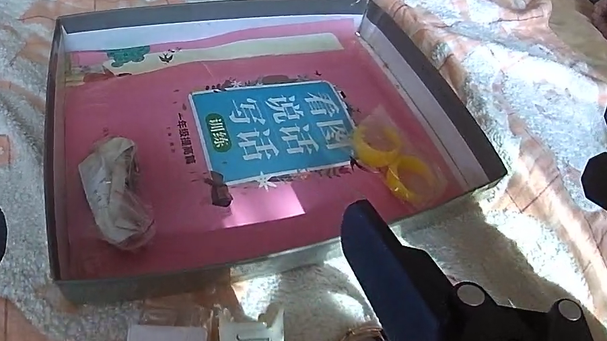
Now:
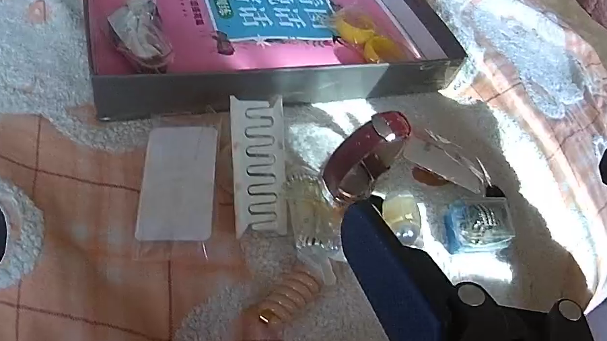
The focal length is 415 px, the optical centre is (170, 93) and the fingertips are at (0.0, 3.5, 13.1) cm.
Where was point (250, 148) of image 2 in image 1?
out of view
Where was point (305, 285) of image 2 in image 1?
out of view
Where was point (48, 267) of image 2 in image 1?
out of view
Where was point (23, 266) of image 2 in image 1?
out of view
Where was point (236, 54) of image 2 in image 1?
[234, 205]
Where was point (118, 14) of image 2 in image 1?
[89, 165]
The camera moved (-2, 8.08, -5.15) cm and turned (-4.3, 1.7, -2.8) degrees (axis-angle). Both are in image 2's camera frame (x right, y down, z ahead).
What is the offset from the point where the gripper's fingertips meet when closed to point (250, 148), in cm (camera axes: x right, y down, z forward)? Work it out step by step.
Match in image 1: out of view, so can't triangulate
Estimated depth ≈ 20.7 cm
Right of the camera = (x − centre x) × depth ÷ focal length = (250 − 170) × 20.7 ÷ 415 = 4.0 cm
Down from the camera = (y − centre y) × depth ÷ focal length = (148 − 93) × 20.7 ÷ 415 = 2.7 cm
Offset = (right, down, depth) − fingertips = (4.0, 2.7, 20.7) − (0.0, 3.5, 13.1) = (4.0, -0.8, 7.6) cm
Would the fingertips close on that exact spot? no
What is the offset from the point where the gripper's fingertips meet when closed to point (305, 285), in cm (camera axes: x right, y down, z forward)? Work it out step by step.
Match in image 1: out of view, so can't triangulate
Estimated depth ≈ 18.3 cm
Right of the camera ≈ 6.7 cm
Down from the camera ≈ 9.6 cm
Offset = (right, down, depth) − fingertips = (6.7, 9.6, 18.3) − (0.0, 3.5, 13.1) = (6.7, 6.1, 5.2) cm
Would the fingertips close on that exact spot? no
